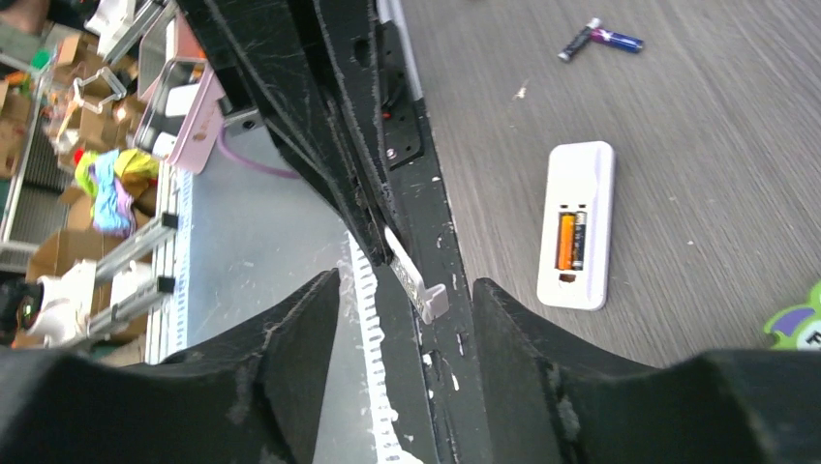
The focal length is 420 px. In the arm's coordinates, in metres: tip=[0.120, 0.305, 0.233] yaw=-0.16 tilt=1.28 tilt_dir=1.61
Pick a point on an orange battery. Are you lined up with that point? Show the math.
Orange battery: pixel (568, 217)
Where the gripper would land if it went straight down: (415, 284)
Offset right in the image ≈ 0.018 m
Offset up in the image ≈ 0.084 m
Image right, in the arm's axes = (cos(yaw), sin(yaw)) = (cos(-0.16), sin(-0.16)) = (0.987, -0.159)
Image up, in the arm's axes = (-sin(yaw), cos(yaw)) = (0.159, 0.987)
Move = offset right × image right + offset up × image up = 0.018 × (0.987, -0.159) + 0.084 × (0.159, 0.987) = (0.031, 0.080) m
Goal = tip + move = (0.120, 0.305) + (0.031, 0.080) = (0.151, 0.385) m
Length of the move = √(0.031² + 0.080²) = 0.086 m
Lined up (within 0.02 m)? 0.086 ≥ 0.02, so no
